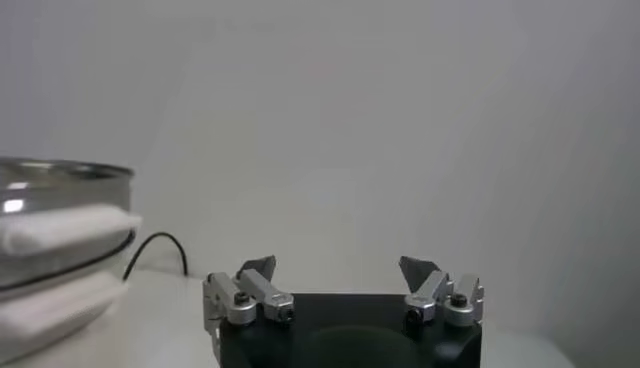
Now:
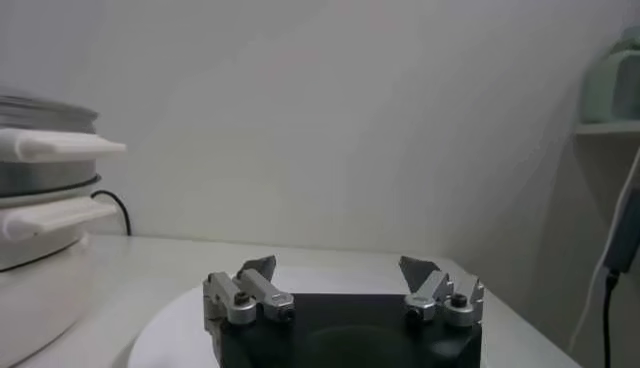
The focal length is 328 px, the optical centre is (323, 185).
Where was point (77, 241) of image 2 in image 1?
[99, 314]
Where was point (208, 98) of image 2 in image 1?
[263, 139]
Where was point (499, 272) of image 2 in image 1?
out of view
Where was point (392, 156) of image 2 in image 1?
[473, 206]
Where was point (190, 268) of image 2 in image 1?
hidden
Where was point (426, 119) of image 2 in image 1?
[519, 161]
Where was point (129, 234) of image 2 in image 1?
[185, 274]
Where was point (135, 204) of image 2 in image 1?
[192, 246]
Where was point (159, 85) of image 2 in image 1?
[217, 127]
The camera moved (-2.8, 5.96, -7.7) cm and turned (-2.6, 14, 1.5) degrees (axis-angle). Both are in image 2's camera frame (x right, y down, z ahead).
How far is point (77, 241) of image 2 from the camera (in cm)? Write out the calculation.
Match in image 1: (99, 314)
Lens distortion: small
Without the rotation = (99, 314) rotated by (2.6, -14, -1.5) degrees = (-34, 333)
Shift in x = -34 - 77 = -111 px
Pixels from centre = -34 - 323 = -357 px
Depth = (focal length * move right - pixels from centre * move ahead) / shift = (328 * (-2.8) - (-357) * (-7.7)) / (-111) = (-918.4 - 2748.9) / (-111) = -3667.3 / (-111) = 33.0 cm
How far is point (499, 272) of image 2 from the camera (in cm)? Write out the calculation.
Match in image 1: out of view, so can't triangulate
Depth ≈ 66.8 cm
